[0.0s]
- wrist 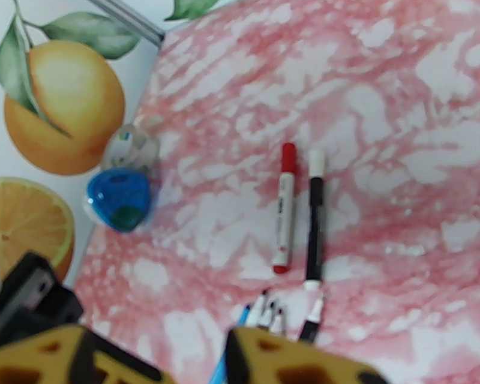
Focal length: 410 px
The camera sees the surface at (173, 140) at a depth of 628 millimeters.
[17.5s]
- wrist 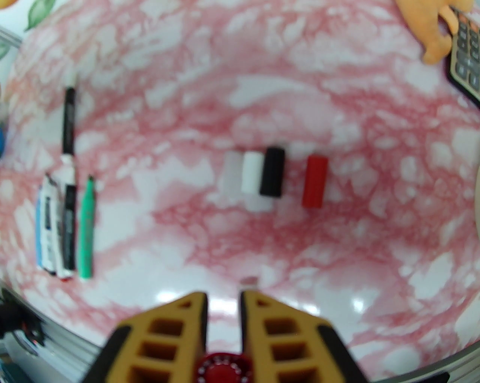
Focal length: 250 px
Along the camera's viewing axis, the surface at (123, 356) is 45 millimeters out.
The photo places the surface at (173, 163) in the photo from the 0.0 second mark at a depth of 604 millimeters.
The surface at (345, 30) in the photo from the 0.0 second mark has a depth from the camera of 458 millimeters.
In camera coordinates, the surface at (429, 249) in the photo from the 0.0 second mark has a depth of 304 millimeters.
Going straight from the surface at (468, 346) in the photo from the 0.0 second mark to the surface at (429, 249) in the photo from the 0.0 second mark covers 93 millimeters.
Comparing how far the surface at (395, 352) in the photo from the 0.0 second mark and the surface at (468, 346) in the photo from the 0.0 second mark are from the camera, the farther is the surface at (395, 352) in the photo from the 0.0 second mark.
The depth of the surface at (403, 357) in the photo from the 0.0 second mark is 281 millimeters.
